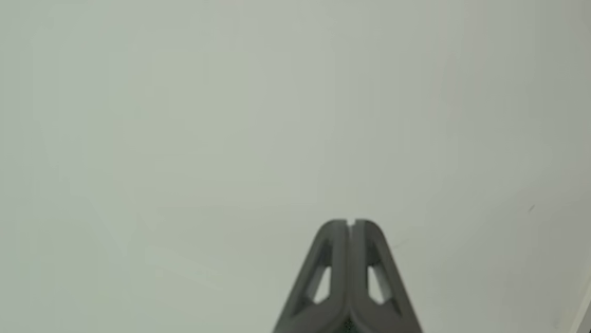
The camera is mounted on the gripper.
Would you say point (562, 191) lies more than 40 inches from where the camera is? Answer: no
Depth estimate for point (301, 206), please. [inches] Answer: 25.9
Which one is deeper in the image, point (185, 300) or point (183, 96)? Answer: point (185, 300)
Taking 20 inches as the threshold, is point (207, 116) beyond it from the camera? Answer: yes
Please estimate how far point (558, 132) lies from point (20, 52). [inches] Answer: 24.0
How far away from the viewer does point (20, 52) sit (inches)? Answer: 23.0
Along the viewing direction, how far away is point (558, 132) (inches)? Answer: 23.6
